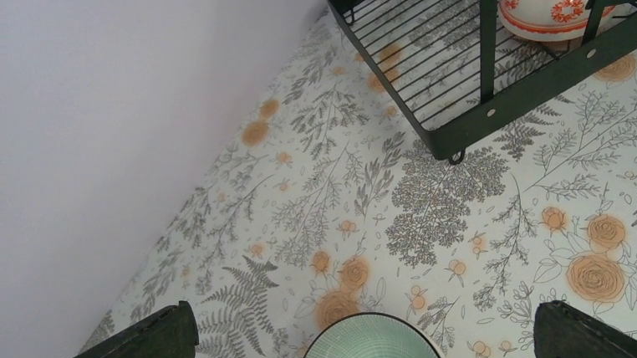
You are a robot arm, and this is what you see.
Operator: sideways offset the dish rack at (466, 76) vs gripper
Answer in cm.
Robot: right: 11.7
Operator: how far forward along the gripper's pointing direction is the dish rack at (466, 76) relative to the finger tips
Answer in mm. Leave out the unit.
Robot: 353
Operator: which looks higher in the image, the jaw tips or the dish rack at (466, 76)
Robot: the dish rack at (466, 76)
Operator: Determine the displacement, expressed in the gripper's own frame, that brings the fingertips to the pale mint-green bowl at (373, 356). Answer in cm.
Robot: right: 1.0; down: 16.1; forward: 12.8
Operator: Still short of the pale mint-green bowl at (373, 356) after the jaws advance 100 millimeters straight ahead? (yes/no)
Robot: yes
